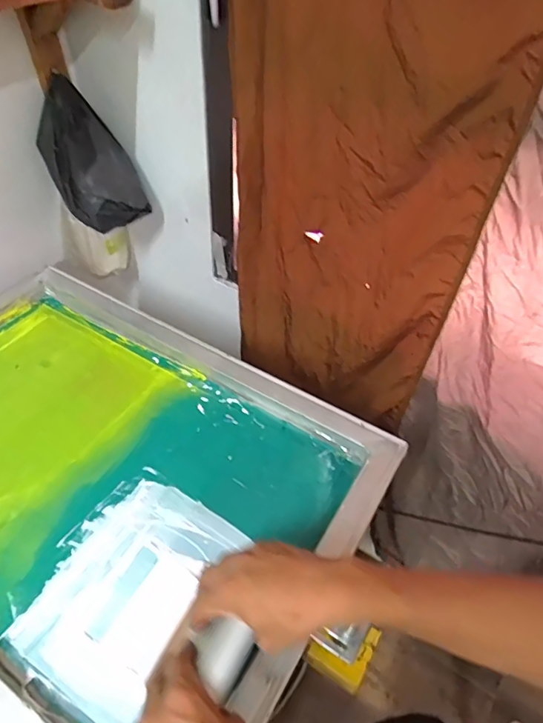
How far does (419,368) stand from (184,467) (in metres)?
0.415

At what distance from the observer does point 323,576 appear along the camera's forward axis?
368 millimetres

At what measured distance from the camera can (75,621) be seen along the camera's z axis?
48.3cm

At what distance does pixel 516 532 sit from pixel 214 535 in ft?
1.852

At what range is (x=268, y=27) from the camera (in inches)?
23.32

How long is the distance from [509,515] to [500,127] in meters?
0.611

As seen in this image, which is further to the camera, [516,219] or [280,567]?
[516,219]

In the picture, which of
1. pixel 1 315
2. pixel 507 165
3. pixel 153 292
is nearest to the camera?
pixel 507 165

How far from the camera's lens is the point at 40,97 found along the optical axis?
0.817m

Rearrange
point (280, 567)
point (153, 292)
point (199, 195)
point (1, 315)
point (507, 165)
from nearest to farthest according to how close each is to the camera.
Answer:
point (280, 567) → point (507, 165) → point (1, 315) → point (199, 195) → point (153, 292)

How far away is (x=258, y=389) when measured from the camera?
66.4 cm

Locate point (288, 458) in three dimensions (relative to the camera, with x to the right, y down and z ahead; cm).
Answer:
(2.2, 12.3, 61.2)

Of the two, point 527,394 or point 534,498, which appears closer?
point 527,394

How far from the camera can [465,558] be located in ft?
3.303

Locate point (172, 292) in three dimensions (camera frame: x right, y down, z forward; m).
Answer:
(-0.232, -0.162, 1.123)

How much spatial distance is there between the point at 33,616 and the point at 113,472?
0.168 m

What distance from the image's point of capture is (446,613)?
361 millimetres

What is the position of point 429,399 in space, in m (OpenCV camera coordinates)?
(0.279, 0.068, 0.851)

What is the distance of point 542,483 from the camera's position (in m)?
0.739

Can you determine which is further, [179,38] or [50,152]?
[50,152]

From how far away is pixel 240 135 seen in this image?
2.332ft

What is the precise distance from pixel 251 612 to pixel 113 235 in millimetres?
850

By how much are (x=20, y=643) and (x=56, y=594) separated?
50 millimetres
